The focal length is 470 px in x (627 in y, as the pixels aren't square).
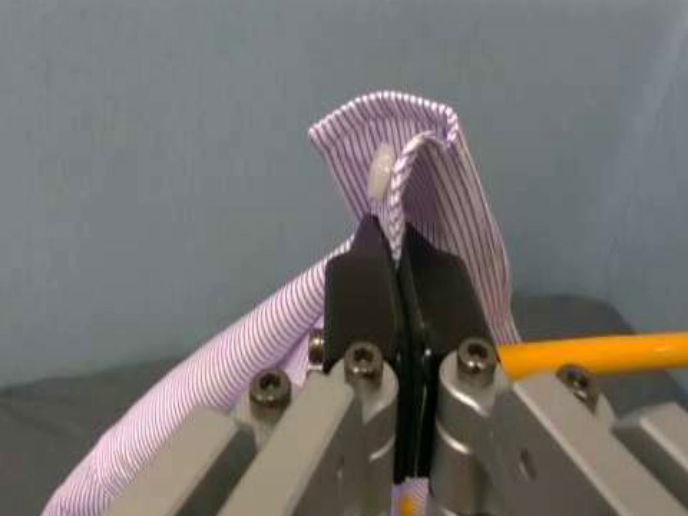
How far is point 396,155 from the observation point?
0.14 meters

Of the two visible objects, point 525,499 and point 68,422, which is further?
point 68,422

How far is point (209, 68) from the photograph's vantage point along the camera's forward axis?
0.47 metres

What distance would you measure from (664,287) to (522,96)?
0.28 meters

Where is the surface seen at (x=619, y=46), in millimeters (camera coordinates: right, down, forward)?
(326, -188, 547)

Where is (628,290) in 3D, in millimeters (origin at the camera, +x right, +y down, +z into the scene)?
(408, 35, 669)

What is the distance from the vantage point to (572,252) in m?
0.68

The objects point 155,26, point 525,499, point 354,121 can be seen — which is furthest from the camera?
point 155,26

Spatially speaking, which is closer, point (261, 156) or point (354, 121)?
point (354, 121)

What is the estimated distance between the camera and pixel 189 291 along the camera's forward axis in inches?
22.25

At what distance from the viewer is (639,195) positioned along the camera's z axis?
62.5cm

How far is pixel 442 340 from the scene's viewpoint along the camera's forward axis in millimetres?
103

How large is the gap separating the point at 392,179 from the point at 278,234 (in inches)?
16.86

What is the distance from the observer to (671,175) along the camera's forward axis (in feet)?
1.91

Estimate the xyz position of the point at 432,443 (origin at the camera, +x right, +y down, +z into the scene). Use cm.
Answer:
(2.0, 3.1, 10.5)

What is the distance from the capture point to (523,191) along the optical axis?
24.20 inches

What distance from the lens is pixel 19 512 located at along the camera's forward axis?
1.461 feet

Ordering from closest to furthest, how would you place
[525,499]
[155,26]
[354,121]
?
[525,499] < [354,121] < [155,26]

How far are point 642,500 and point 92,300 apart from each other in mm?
590

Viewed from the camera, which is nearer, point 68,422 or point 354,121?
point 354,121

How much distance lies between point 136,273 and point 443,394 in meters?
0.52

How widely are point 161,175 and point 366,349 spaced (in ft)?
1.50

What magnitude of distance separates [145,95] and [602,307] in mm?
656
